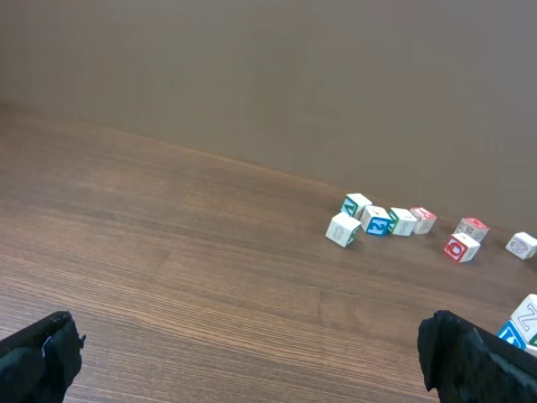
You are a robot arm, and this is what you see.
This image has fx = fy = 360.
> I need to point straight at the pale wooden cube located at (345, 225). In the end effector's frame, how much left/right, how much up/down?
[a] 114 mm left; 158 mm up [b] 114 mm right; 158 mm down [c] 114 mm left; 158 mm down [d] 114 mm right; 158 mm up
b
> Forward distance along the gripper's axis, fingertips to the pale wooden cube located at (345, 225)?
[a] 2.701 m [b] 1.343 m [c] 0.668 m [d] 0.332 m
d
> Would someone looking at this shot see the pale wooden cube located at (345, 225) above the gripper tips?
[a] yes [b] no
a
